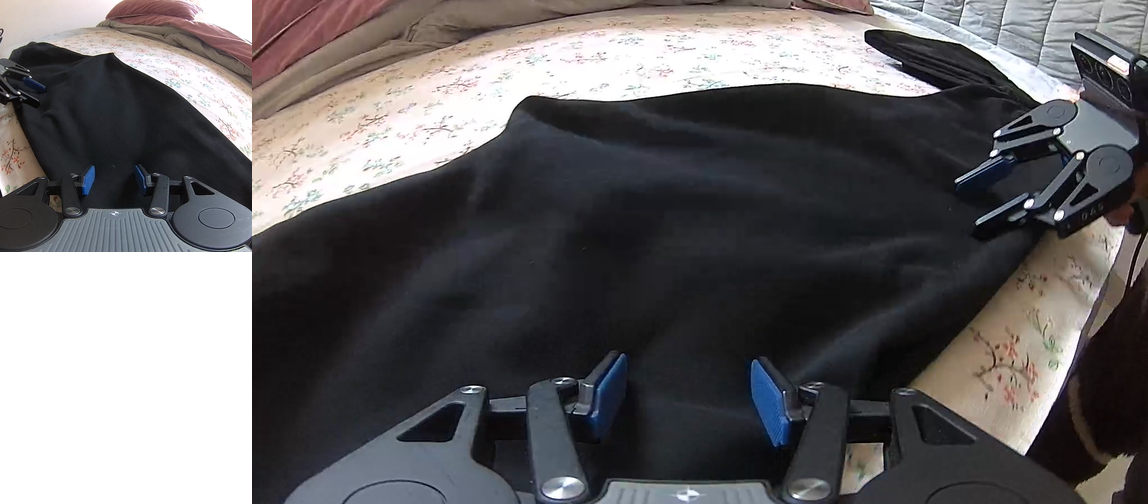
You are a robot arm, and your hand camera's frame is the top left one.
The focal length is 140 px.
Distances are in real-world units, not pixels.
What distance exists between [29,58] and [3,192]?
1.398 feet

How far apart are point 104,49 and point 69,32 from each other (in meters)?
0.517

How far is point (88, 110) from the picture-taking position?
0.720ft

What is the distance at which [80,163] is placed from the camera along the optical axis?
16.1 cm

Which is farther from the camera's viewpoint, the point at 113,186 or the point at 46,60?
the point at 46,60

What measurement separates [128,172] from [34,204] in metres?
0.117

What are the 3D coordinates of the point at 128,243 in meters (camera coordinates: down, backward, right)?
(0.040, -0.038, 0.002)

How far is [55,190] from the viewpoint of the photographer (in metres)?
0.077

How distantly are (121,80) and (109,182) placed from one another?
0.204 meters

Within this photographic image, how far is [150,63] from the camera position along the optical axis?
0.407 m

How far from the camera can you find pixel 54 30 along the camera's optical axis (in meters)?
1.208

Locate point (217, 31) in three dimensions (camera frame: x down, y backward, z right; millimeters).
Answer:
(-493, -515, 479)

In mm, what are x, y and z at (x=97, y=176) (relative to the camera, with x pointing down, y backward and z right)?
(56, -153, -31)

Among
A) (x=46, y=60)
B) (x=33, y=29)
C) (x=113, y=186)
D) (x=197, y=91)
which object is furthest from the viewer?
(x=33, y=29)

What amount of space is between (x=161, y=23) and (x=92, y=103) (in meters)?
0.750

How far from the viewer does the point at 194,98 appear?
28.6cm

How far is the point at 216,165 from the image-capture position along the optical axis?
0.153m

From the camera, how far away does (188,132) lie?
188 mm

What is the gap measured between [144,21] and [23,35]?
123.5cm

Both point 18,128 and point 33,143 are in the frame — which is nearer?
point 33,143

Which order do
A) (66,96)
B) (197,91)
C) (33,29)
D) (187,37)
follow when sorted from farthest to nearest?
(33,29), (187,37), (197,91), (66,96)

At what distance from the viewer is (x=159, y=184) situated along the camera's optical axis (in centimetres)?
8.2

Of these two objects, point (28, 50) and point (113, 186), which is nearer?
point (113, 186)
